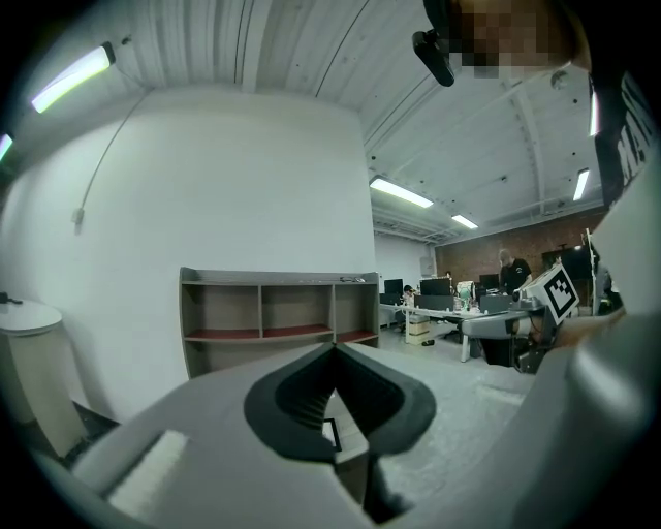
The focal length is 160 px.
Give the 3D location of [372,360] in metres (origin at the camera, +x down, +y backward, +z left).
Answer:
(0.054, -0.079, -0.023)

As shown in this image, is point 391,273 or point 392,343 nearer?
point 392,343

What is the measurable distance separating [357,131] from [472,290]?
3496 mm

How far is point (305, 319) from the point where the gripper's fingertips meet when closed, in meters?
0.674

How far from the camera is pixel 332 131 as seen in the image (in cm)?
94.4

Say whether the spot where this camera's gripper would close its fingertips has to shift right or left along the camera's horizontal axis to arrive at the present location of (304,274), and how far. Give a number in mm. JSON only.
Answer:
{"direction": "left", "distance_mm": 144}

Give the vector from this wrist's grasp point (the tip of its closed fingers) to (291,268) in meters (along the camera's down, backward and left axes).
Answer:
(-0.042, -0.624, 0.203)

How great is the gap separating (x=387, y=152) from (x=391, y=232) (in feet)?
7.945

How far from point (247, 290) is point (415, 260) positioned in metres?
4.702

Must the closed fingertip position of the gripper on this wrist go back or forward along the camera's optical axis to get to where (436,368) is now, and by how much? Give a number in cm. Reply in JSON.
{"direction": "back", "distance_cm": 5.2}

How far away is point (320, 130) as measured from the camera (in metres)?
0.905

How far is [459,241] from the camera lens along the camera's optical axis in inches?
160.53

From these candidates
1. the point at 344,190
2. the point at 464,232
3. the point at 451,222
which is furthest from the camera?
the point at 464,232

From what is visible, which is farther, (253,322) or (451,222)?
(451,222)

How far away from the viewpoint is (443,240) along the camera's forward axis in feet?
14.885

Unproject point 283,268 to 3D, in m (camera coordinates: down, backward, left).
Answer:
(0.011, -0.719, 0.232)

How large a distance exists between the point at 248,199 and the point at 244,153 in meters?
0.311

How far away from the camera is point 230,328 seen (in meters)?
0.591

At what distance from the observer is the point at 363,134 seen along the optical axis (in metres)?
1.423

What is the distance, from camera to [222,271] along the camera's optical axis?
1.965 ft

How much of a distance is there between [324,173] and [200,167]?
0.704 metres

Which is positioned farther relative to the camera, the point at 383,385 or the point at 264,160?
the point at 264,160

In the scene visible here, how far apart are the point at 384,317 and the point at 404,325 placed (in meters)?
0.534

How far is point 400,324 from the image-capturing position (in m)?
3.345

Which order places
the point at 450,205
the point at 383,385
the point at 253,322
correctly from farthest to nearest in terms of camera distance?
1. the point at 450,205
2. the point at 253,322
3. the point at 383,385

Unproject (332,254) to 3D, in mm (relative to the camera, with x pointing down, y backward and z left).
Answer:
(-60, -827, 1)

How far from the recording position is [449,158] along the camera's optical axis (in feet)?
5.126
